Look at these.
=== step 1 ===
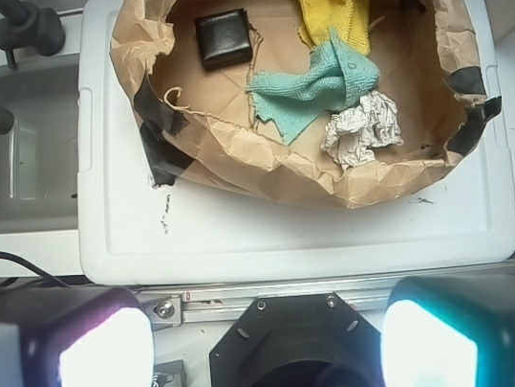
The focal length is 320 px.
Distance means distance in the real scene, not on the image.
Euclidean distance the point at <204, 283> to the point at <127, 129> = 0.166 metres
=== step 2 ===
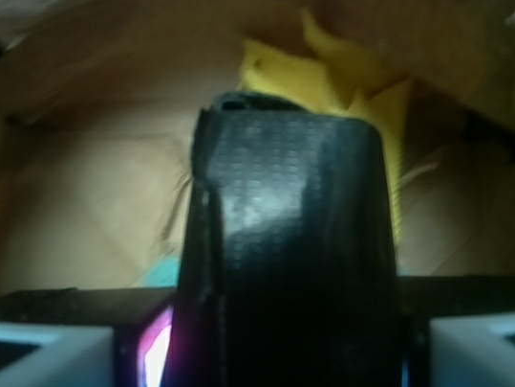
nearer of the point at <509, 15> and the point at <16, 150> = The point at <509, 15>
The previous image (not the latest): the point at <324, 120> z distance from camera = 0.300 metres
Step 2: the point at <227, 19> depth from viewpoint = 0.136 metres
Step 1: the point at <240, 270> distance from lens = 0.295 metres
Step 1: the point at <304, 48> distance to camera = 0.311 metres
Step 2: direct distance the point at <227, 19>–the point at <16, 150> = 0.138 metres
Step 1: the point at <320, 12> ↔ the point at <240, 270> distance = 0.254 metres
